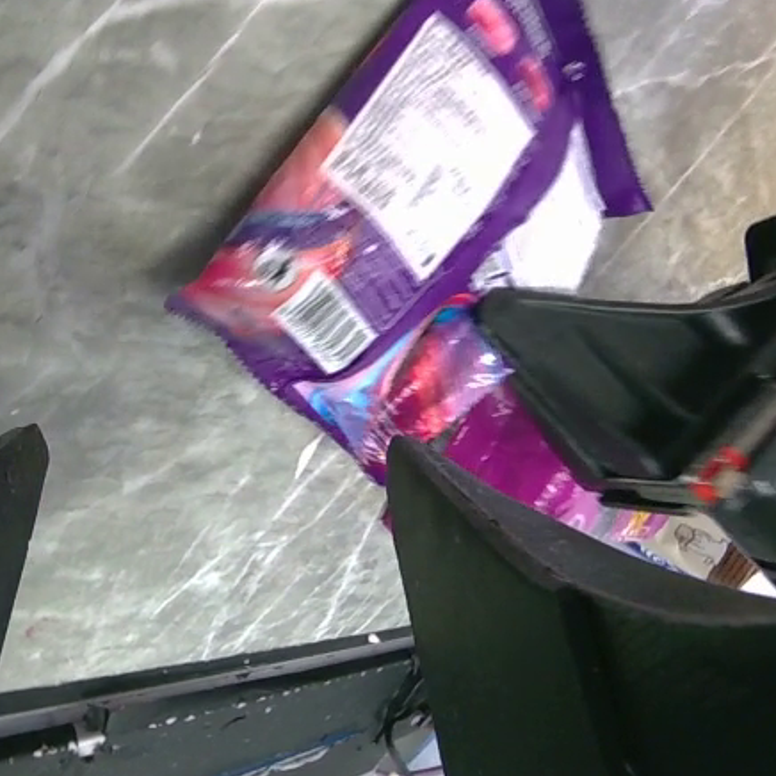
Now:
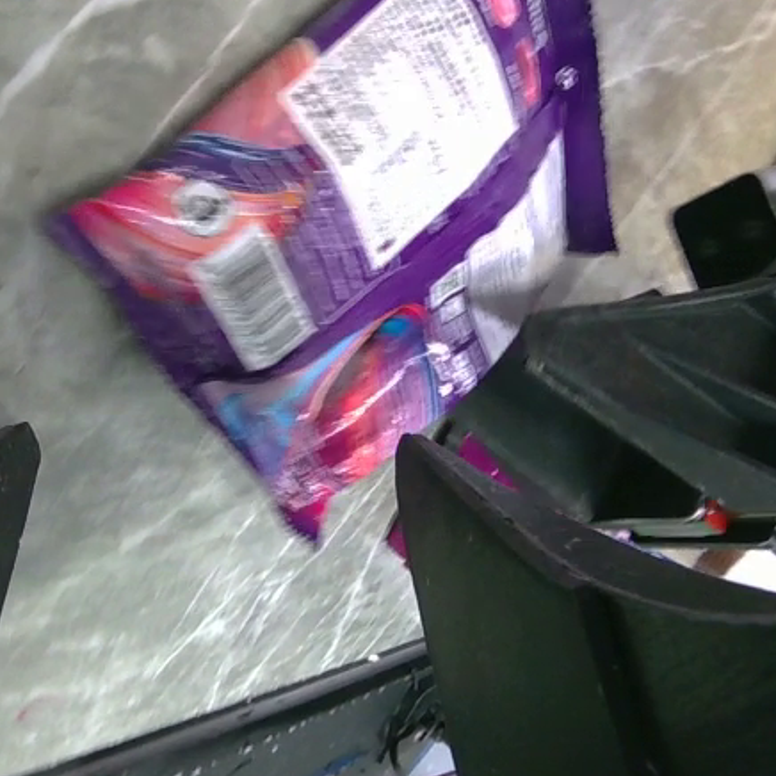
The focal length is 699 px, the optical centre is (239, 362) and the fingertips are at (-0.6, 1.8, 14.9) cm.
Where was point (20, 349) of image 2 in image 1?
[38, 302]
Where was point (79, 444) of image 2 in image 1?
[86, 390]
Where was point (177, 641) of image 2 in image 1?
[173, 586]
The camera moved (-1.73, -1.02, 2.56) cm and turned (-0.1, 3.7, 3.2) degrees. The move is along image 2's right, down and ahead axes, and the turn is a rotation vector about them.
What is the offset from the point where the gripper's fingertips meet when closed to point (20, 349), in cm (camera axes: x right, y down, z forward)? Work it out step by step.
Same point in image 1: (38, 302)
Lens distortion: small
Without the rotation = (38, 302) rotated by (0.1, -3.7, -3.2) degrees = (-15, 312)
Disparity in y = 312 − 349 = -37 px
Pixels from centre = 312 − 362 = -50 px
Depth = (focal length × move down − pixels from centre × move ahead) / disparity = (699 × (-1.02) − (-50) × 2.56) / (-37) = (-712.98 − (-128)) / (-37) = -584.98 / (-37) = 15.8 cm
Right of the camera = (x − centre x) × depth / focal length = (20 − 239) × 15.8 / 699 = -5.0 cm
Down from the camera = (y − centre y) × depth / focal length = (349 − 362) × 15.8 / 699 = -0.3 cm
From the fingertips = (right, down, depth) − fingertips = (-5.0, -0.3, 15.8) − (-0.6, 1.8, 14.9) = (-4.4, -2.1, 0.9) cm
Between the fingers? no
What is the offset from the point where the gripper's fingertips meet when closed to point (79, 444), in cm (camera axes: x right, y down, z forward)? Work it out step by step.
Same point in image 1: (86, 390)
Lens distortion: small
Without the rotation = (86, 390) rotated by (0.1, -3.7, -3.2) degrees = (40, 399)
Disparity in y = 399 − 444 = -45 px
Pixels from centre = 399 − 362 = 37 px
Depth = (focal length × move down − pixels from centre × move ahead) / disparity = (699 × (-1.02) − 37 × 2.56) / (-45) = (-712.98 − 94.72) / (-45) = -807.7 / (-45) = 17.9 cm
Right of the camera = (x − centre x) × depth / focal length = (79 − 239) × 17.9 / 699 = -4.1 cm
Down from the camera = (y − centre y) × depth / focal length = (444 − 362) × 17.9 / 699 = 2.1 cm
From the fingertips = (right, down, depth) − fingertips = (-4.1, 2.1, 17.9) − (-0.6, 1.8, 14.9) = (-3.5, 0.3, 3.0) cm
Between the fingers? no
